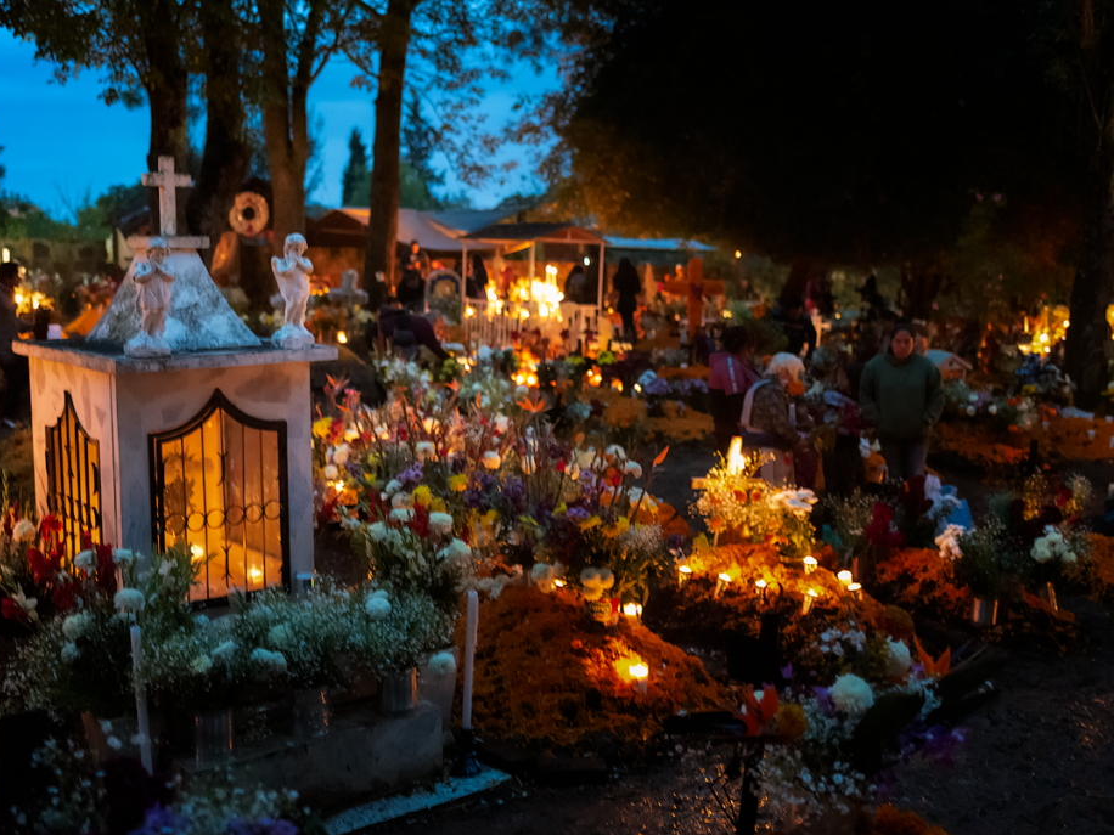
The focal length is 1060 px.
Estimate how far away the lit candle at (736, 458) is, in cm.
697.7
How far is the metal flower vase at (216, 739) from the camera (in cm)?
389.8
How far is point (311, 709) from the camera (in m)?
4.137
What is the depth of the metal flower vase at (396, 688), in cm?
437.1
